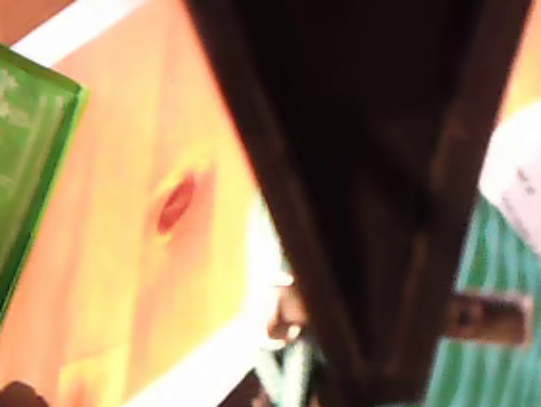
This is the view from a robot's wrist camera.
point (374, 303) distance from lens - 103 millimetres
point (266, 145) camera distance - 93 millimetres
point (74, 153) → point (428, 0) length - 407 millimetres
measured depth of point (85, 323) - 402 millimetres
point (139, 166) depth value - 429 millimetres
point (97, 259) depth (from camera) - 419 millimetres
